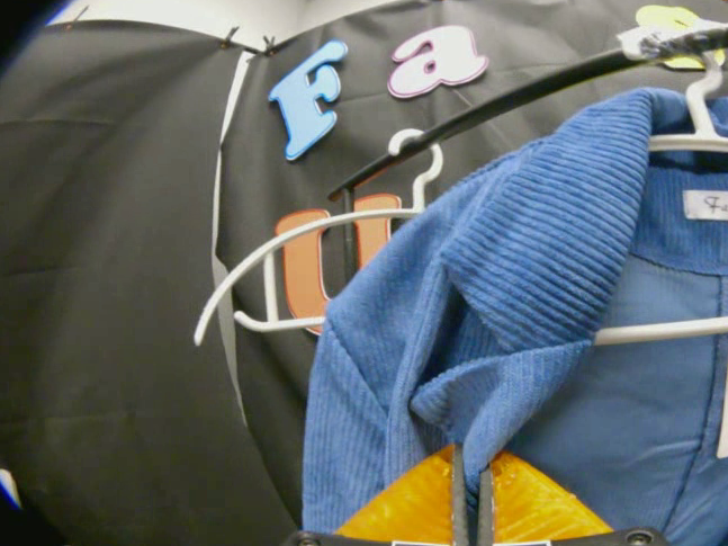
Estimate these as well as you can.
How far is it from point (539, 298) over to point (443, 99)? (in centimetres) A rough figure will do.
62
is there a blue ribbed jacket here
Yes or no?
yes
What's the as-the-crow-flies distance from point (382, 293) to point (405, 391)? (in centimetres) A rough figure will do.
4
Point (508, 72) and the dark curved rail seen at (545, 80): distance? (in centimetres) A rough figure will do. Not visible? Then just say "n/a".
48
